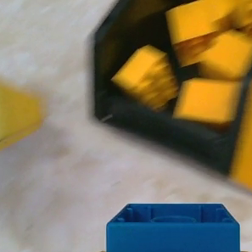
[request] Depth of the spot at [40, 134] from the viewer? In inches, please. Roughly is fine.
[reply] 13 inches
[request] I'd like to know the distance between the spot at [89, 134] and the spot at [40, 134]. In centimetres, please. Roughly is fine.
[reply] 5 centimetres
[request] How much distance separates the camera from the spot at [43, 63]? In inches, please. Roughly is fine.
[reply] 14 inches
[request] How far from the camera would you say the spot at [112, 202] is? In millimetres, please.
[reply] 261 millimetres
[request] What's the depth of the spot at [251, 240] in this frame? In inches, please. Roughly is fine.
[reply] 8 inches
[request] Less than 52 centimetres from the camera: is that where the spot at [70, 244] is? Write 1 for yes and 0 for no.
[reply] 1
